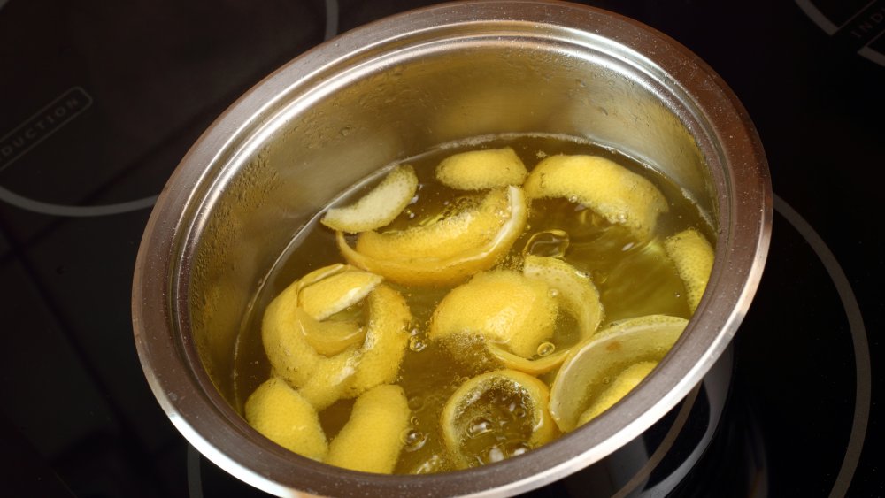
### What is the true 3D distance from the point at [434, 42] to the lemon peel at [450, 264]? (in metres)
The distance is about 0.073 metres.

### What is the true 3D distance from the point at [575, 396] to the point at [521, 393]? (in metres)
The distance is about 0.016 metres.

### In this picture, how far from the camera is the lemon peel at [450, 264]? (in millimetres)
416 millimetres from the camera.

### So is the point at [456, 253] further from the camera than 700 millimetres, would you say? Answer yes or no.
No.

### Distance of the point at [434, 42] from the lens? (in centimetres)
43.0 centimetres or so.

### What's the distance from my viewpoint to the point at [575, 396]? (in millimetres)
Around 371 millimetres.

